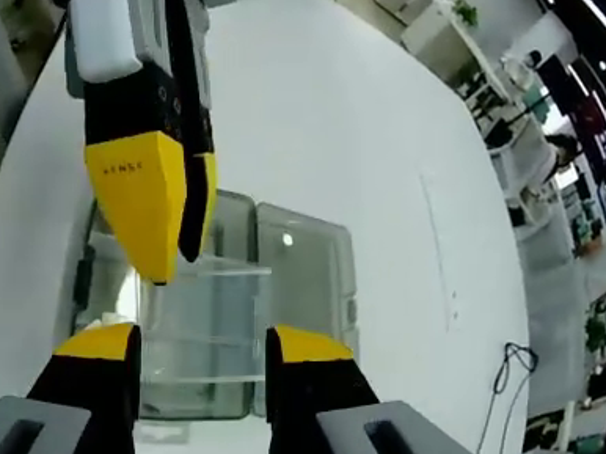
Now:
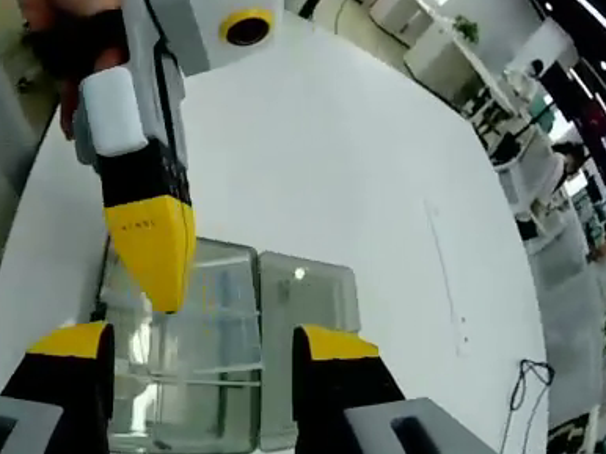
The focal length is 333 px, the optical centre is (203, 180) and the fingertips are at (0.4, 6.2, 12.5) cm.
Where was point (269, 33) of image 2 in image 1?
out of view
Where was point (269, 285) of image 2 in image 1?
[265, 237]
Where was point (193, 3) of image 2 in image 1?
out of view
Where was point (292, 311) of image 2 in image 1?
[288, 267]
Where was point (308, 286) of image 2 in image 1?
[304, 243]
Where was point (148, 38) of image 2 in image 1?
out of view
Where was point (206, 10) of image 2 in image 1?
out of view
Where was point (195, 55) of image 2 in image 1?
out of view
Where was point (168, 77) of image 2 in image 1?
[189, 8]
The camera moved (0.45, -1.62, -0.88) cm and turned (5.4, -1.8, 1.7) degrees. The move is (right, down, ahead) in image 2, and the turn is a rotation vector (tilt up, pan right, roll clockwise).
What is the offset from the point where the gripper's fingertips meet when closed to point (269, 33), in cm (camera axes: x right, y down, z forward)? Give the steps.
In image 1: out of view, so can't triangulate
Estimated depth ≈ 15.8 cm
Right of the camera ≈ 3.4 cm
Down from the camera ≈ -7.6 cm
Offset = (right, down, depth) - fingertips = (3.4, -7.6, 15.8) - (0.4, 6.2, 12.5) = (3.0, -13.8, 3.3) cm
Would the fingertips close on that exact spot? no
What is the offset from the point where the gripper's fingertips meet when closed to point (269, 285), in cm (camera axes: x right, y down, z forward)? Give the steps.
In image 1: (265, 237)
Lens distortion: too large to triangulate
Estimated depth ≈ 26.2 cm
Right of the camera ≈ 5.4 cm
Down from the camera ≈ 8.6 cm
Offset = (right, down, depth) - fingertips = (5.4, 8.6, 26.2) - (0.4, 6.2, 12.5) = (5.0, 2.4, 13.7) cm
Would the fingertips close on that exact spot? no
